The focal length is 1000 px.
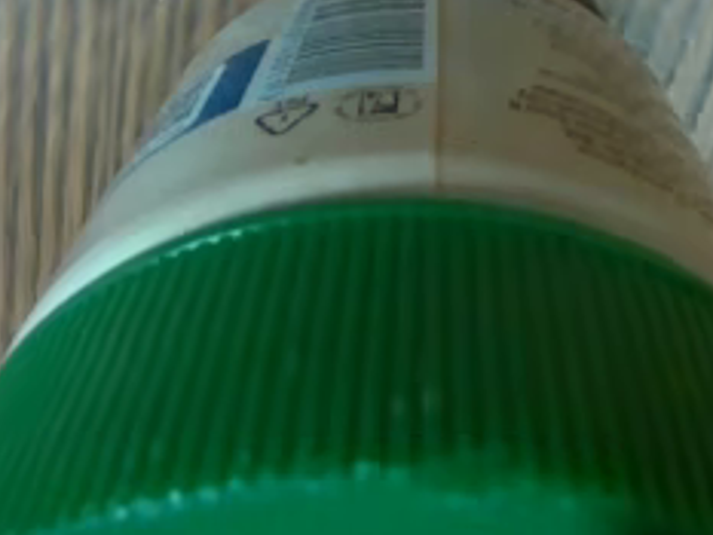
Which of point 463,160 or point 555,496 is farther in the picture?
point 463,160

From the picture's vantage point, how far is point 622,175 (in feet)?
0.244

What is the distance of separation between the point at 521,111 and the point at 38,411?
0.136 feet

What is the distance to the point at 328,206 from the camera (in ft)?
0.215

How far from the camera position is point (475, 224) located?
0.208ft

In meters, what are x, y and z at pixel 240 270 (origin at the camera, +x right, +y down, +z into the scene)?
(-0.007, 0.000, 0.063)

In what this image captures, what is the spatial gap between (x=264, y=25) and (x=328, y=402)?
0.214 ft

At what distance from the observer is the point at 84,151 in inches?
5.03

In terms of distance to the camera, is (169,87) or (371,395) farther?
(169,87)

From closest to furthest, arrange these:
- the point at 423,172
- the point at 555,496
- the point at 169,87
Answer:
1. the point at 555,496
2. the point at 423,172
3. the point at 169,87

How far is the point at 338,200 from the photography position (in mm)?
66

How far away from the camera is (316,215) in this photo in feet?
0.214

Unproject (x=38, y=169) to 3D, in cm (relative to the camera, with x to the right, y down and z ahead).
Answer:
(-4.0, -1.3, 12.9)

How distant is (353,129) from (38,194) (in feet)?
0.228

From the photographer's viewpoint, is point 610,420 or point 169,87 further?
point 169,87

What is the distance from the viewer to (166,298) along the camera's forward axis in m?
0.063

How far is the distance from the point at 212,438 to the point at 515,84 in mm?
43

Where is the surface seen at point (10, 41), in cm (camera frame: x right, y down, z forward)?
(-4.1, -2.7, 12.0)

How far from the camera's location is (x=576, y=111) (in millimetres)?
81

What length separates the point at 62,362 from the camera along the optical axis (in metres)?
0.064

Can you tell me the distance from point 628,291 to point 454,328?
13 mm

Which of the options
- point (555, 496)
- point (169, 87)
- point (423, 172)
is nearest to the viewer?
point (555, 496)

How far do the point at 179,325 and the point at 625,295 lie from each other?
0.027 m
